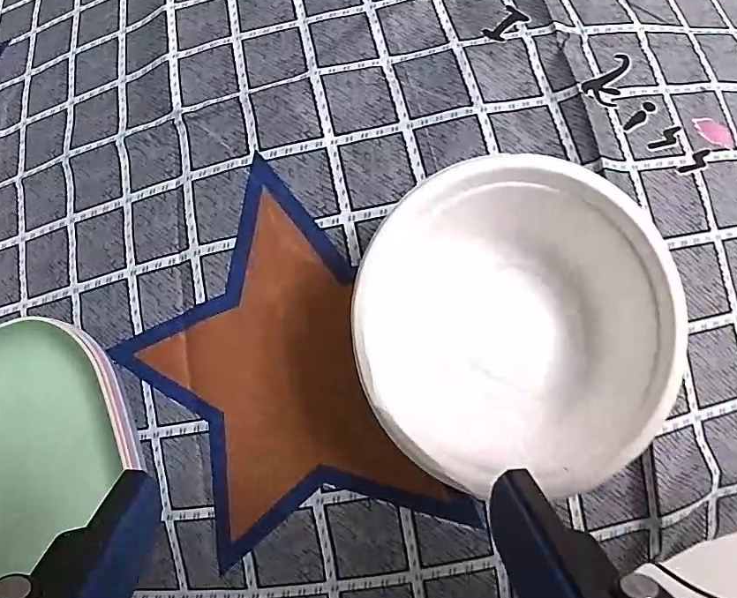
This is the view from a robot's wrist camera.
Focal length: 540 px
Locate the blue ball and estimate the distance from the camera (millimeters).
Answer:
The camera can't see the blue ball from here.
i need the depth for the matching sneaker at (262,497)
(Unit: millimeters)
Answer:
I can't tell, because I don't see any matching sneaker.
Where in the image do you see the checked tablecloth, and how far from the camera (in millimeters)?
Answer:
(337,46), 274 mm
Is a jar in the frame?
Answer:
no
How far from point (403,52) is point (259,385) (millimeters)?
Answer:
roughly 189 mm
